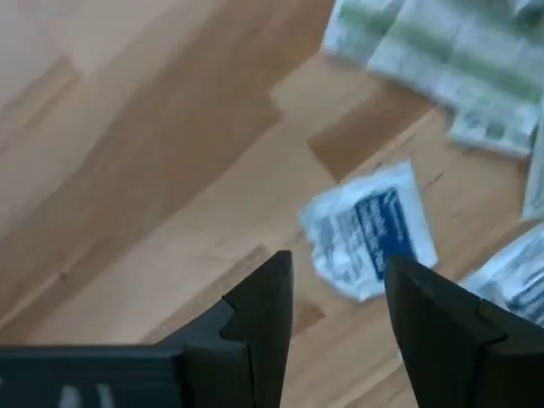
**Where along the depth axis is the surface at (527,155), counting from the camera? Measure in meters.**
That's 0.136 meters.

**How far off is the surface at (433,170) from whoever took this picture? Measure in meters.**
I'd say 0.140 meters.

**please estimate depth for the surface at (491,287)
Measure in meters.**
0.148 meters, roughly.

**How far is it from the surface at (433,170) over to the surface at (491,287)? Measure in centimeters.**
Roughly 5.8 centimeters in a straight line.

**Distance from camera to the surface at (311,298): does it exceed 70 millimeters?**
yep

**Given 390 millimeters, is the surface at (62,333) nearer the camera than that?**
yep

